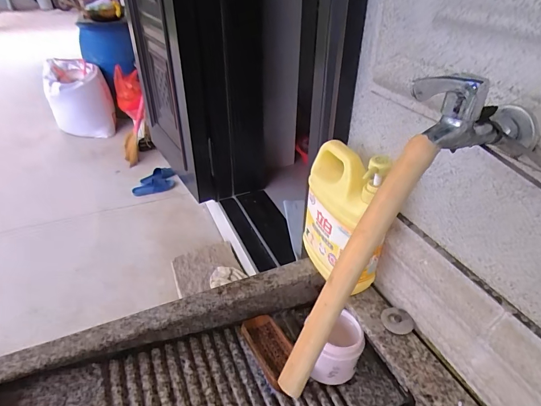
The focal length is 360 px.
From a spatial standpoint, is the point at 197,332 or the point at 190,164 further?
the point at 190,164

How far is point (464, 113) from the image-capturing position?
27.4 cm

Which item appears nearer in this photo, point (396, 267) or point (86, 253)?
point (396, 267)

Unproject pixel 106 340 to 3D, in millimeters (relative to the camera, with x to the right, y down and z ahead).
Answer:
(-233, 195, 515)

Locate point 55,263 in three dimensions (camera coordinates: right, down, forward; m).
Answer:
(-1.000, 0.281, 1.691)

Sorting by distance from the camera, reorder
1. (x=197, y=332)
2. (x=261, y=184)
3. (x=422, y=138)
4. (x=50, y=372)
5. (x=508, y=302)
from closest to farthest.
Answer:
(x=422, y=138) → (x=508, y=302) → (x=50, y=372) → (x=197, y=332) → (x=261, y=184)

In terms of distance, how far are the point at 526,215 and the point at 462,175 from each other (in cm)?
8.0

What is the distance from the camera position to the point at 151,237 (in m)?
1.825

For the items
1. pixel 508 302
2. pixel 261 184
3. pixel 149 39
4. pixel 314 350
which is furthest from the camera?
pixel 261 184

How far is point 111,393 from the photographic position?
1.657 feet

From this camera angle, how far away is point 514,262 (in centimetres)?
37.1

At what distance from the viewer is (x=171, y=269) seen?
1.544m

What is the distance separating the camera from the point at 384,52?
17.34 inches

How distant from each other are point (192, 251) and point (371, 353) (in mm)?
1119

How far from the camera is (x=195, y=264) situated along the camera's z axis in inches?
60.41

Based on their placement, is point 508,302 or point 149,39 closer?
point 508,302

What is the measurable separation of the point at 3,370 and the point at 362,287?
0.513m

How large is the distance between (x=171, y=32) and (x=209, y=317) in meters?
1.207

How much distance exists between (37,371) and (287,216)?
1.221 m

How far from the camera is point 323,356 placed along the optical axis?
0.534 m

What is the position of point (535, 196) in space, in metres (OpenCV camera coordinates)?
(0.251, -0.006, 0.338)

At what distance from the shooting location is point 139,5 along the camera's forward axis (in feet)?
5.252

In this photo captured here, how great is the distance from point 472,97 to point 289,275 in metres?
0.426
